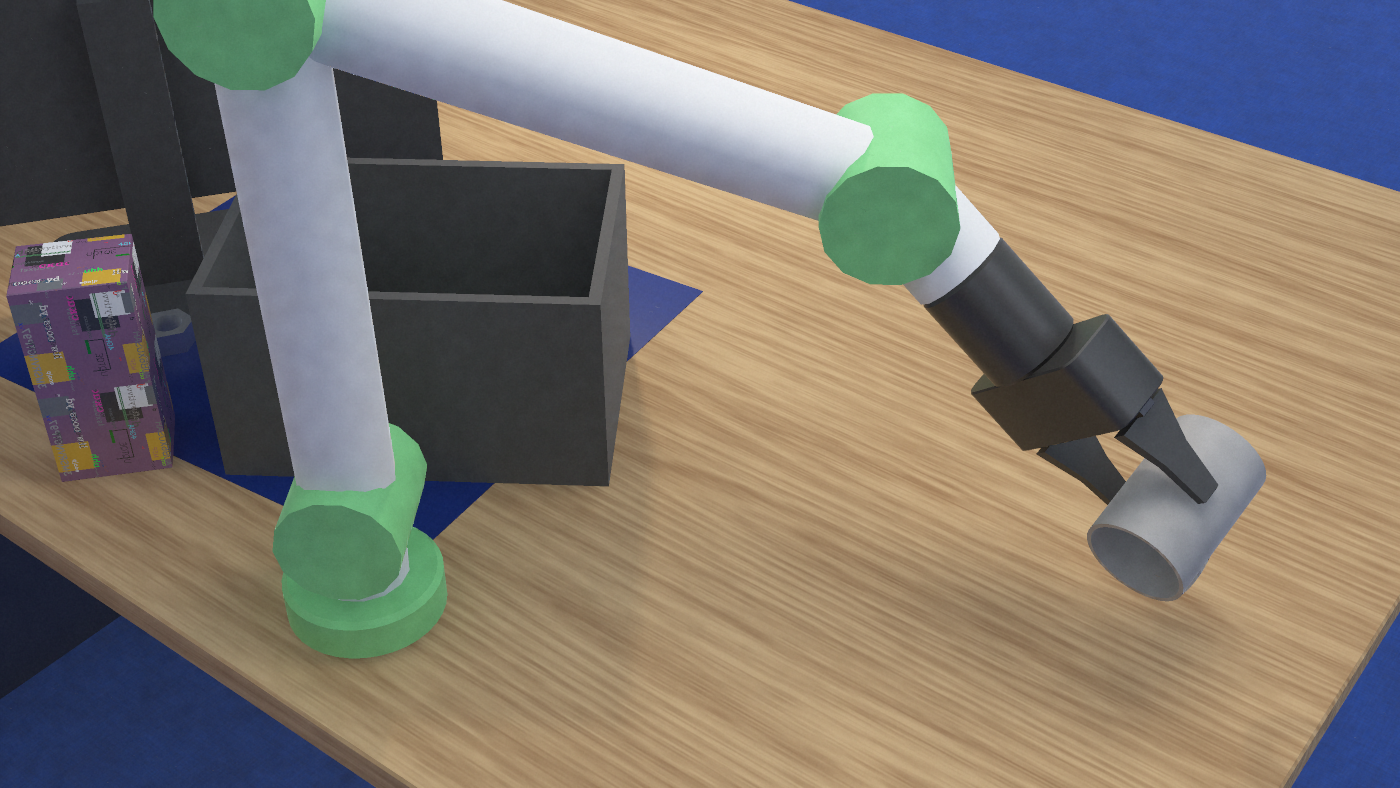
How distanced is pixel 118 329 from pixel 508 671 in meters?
0.389

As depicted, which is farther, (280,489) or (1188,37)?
(1188,37)

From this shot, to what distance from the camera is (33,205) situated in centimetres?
148.8

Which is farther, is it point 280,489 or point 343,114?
point 343,114

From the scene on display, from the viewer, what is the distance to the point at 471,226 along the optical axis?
1419mm

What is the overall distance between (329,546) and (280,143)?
0.962 feet

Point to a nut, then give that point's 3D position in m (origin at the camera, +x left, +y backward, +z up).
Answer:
(173, 331), at (0.447, -1.462, 0.053)

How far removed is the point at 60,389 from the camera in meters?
1.286

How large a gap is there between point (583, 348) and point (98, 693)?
1303 mm

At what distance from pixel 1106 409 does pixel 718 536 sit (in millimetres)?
345

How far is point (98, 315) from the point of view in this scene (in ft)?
4.119

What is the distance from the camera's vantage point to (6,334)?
1.496 meters

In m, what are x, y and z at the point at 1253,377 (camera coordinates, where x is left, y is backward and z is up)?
(-0.463, -1.441, 0.014)

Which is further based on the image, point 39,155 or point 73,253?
point 39,155

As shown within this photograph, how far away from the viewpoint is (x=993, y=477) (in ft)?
4.396

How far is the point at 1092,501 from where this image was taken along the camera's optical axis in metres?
1.317

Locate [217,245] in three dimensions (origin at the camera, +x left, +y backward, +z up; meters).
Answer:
(0.362, -1.292, 0.111)

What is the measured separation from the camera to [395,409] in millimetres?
1296
